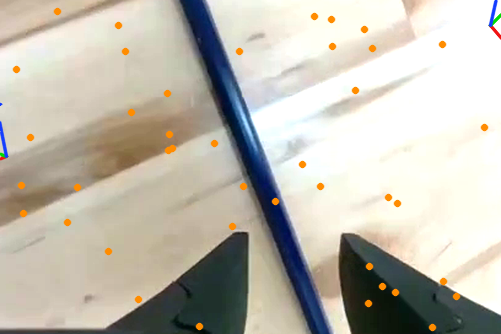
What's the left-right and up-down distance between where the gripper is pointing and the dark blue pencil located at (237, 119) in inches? Depth aside, aligning with the dark blue pencil located at (237, 119) needs a move of 0.7 inches to the left and 1.2 inches up.
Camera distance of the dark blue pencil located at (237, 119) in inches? The dark blue pencil located at (237, 119) sits 4.9 inches from the camera.
